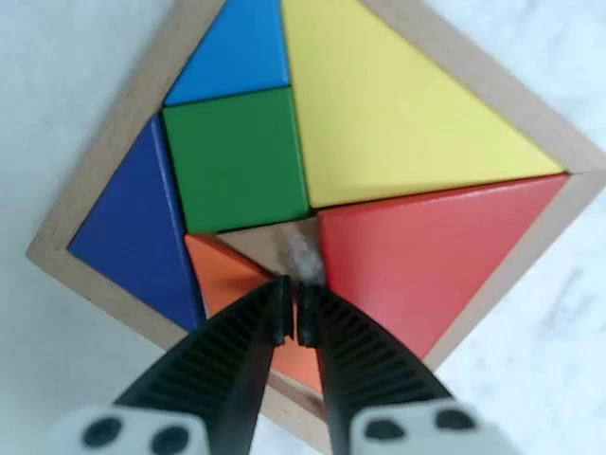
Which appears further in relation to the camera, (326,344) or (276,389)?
(276,389)

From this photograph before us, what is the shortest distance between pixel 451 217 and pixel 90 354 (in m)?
0.121

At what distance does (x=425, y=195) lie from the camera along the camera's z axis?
118 mm

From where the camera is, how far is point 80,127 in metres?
0.122

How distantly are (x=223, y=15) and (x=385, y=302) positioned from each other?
0.089 meters

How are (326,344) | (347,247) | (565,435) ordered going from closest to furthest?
(326,344)
(347,247)
(565,435)

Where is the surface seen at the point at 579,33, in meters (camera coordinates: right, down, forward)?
(0.071, -0.052, 0.114)

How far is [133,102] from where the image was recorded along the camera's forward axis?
11.4cm

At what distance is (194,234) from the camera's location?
0.403 ft

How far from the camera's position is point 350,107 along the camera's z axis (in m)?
0.113

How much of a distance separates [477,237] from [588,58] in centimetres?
5.7

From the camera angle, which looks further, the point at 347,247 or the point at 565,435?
the point at 565,435

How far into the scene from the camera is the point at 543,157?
11.5 centimetres

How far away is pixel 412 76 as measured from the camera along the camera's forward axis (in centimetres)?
11.1

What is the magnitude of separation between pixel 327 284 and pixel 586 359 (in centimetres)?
8.7

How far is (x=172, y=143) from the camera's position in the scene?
11.6cm

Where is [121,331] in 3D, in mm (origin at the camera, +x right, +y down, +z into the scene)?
(-61, 33, 138)

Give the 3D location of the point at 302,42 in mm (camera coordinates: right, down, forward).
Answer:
(-3, -47, 109)

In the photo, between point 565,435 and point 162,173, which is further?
point 565,435

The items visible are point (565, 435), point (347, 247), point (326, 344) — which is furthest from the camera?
point (565, 435)

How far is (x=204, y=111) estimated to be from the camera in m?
0.113

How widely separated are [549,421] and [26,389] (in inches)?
6.90

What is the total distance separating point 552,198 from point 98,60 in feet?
0.427
